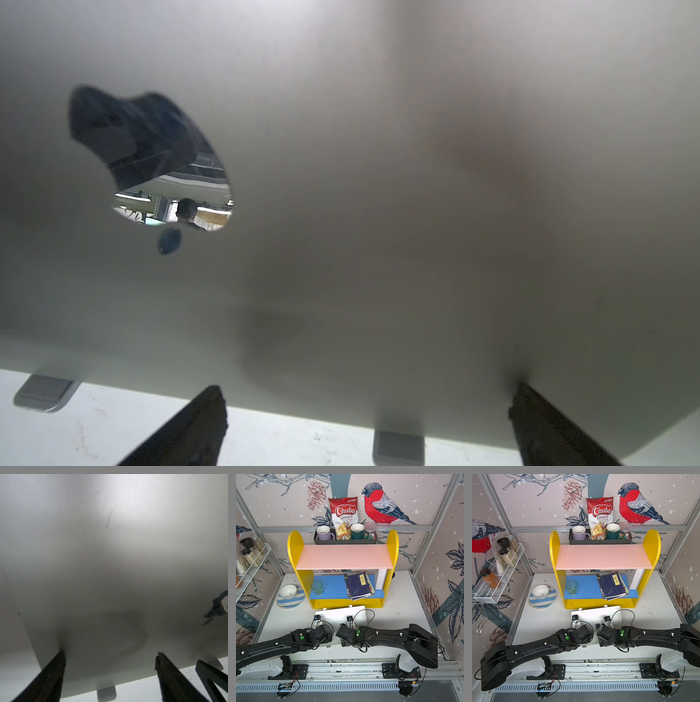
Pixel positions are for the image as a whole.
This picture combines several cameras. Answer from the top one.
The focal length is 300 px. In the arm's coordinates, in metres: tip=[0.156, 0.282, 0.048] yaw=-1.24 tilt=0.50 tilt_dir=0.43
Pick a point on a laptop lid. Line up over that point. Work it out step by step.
Laptop lid: pixel (447, 200)
Spot straight below the gripper: (371, 385)
Gap right in the image ≈ 0.017 m
Gap up in the image ≈ 0.056 m
Image right, in the arm's axes = (cos(yaw), sin(yaw)) = (cos(-1.24), sin(-1.24)) = (0.325, -0.946)
Image up, in the arm's axes = (-sin(yaw), cos(yaw)) = (0.946, 0.325)
Move = gap right × image right + gap up × image up = 0.017 × (0.325, -0.946) + 0.056 × (0.946, 0.325) = (0.059, 0.002) m
New position = tip + move = (0.156, 0.282) + (0.059, 0.002) = (0.215, 0.284) m
Distance to move = √(0.059² + 0.002²) = 0.059 m
Lined up to begin with (within 0.02 m)? 0.059 ≥ 0.02, so no
